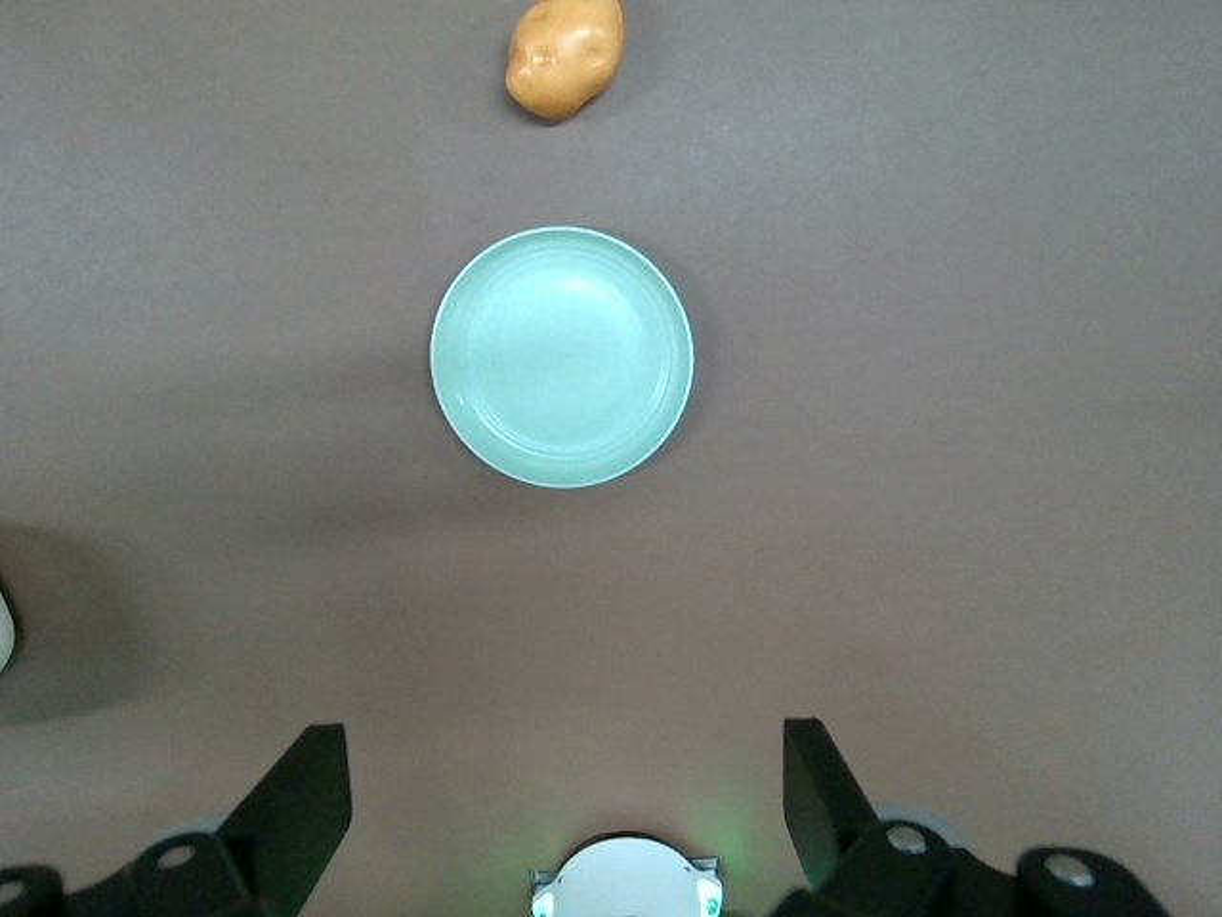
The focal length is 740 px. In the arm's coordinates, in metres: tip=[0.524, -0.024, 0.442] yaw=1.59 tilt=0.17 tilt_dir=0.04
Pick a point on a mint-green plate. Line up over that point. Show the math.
Mint-green plate: pixel (562, 335)
Going straight down, the gripper lands at: (605, 364)
Gap right in the picture ≈ -0.034 m
Gap up in the picture ≈ 0.024 m
Picture right, in the arm's axes = (cos(yaw), sin(yaw)) = (cos(1.59), sin(1.59)) = (-0.019, 1.000)
Picture up, in the arm's axes = (-sin(yaw), cos(yaw)) = (-1.000, -0.019)
Move = gap right × picture right + gap up × picture up = -0.034 × (-0.019, 1.000) + 0.024 × (-1.000, -0.019) = (-0.023, -0.034) m
New position = tip + move = (0.524, -0.024) + (-0.023, -0.034) = (0.501, -0.058) m
Length of the move = √((-0.023)² + (-0.034)²) = 0.041 m
Lined up to begin with (within 0.02 m)? 0.041 ≥ 0.02, so no
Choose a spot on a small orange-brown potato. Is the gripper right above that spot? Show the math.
Small orange-brown potato: pixel (566, 46)
Going straight down, the gripper lands at: (605, 364)
Gap right in the picture ≈ -0.019 m
Gap up in the picture ≈ 0.212 m
Picture right, in the arm's axes = (cos(yaw), sin(yaw)) = (cos(1.59), sin(1.59)) = (-0.019, 1.000)
Picture up, in the arm's axes = (-sin(yaw), cos(yaw)) = (-1.000, -0.019)
Move = gap right × picture right + gap up × picture up = -0.019 × (-0.019, 1.000) + 0.212 × (-1.000, -0.019) = (-0.212, -0.023) m
New position = tip + move = (0.524, -0.024) + (-0.212, -0.023) = (0.312, -0.047) m
Length of the move = √((-0.212)² + (-0.023)²) = 0.213 m
Lined up (within 0.02 m)? 0.213 ≥ 0.02, so no
